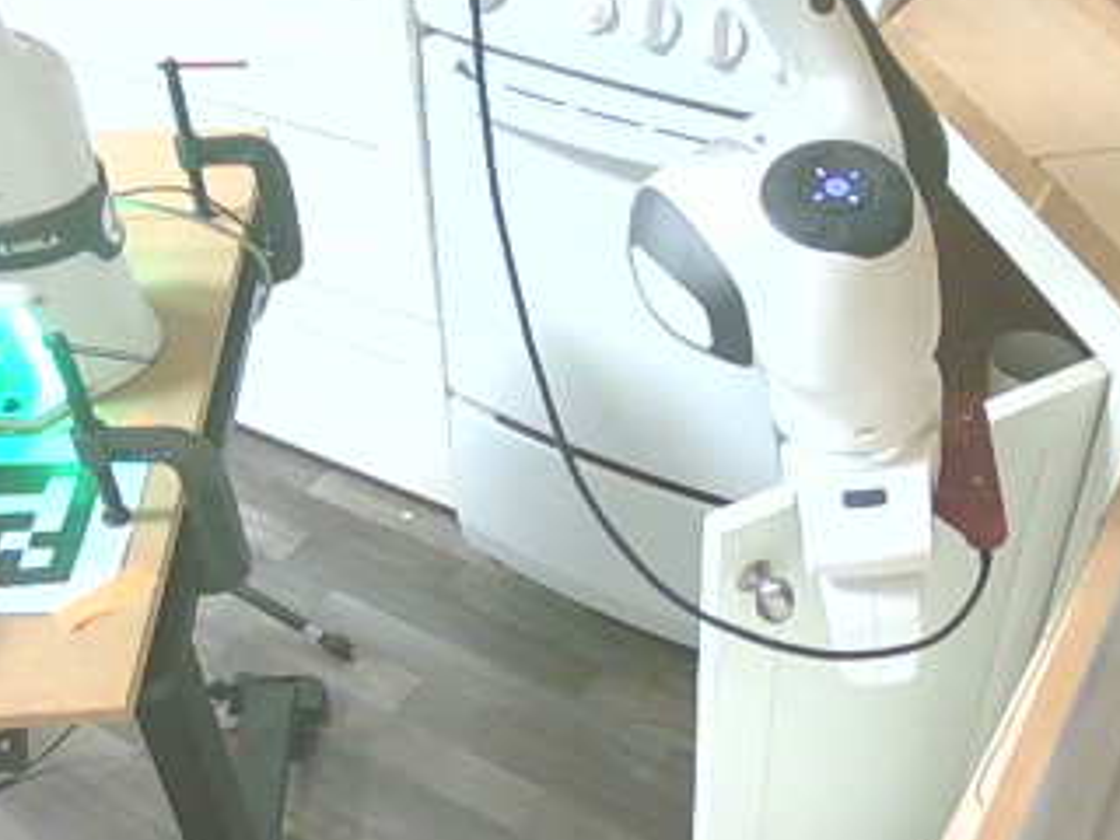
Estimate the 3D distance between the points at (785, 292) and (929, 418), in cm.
11.0
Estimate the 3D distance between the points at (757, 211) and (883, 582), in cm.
19.4
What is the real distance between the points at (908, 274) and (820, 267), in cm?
4.0
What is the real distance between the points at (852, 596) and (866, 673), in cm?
5.3
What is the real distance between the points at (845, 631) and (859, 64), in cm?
28.8
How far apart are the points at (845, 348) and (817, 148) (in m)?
0.091
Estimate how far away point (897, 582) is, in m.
0.672
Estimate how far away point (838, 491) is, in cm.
67.3
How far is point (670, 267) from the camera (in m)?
0.663
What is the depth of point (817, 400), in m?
0.658
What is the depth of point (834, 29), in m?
0.699
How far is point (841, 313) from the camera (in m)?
0.610
